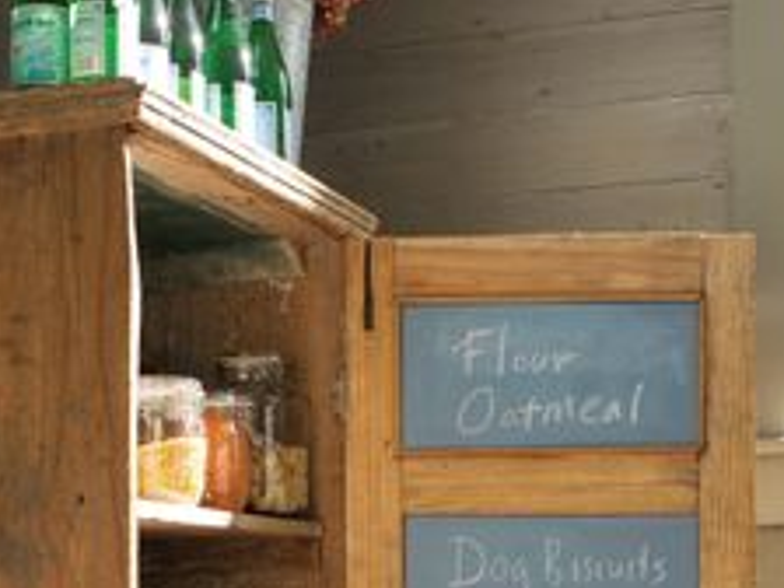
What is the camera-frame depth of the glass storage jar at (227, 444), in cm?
241.8
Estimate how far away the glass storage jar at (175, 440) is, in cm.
226.0
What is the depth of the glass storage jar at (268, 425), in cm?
254.9
